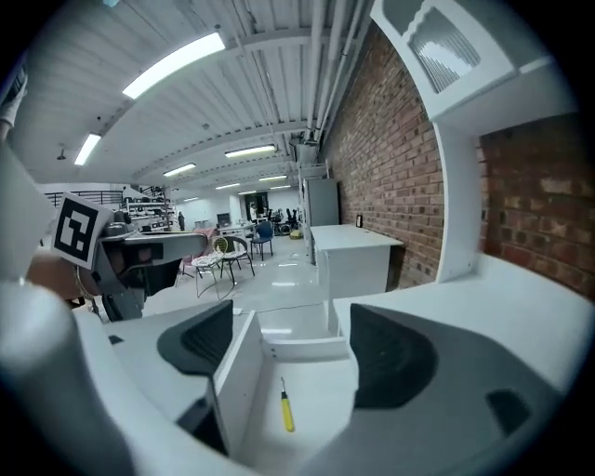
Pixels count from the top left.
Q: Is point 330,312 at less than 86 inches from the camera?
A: Yep.
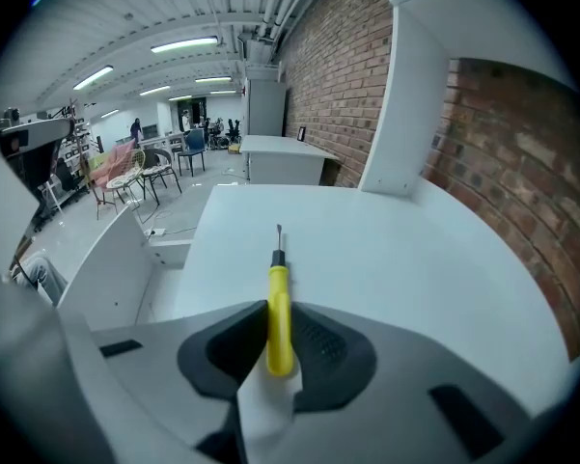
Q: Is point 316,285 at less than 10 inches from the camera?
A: Yep.
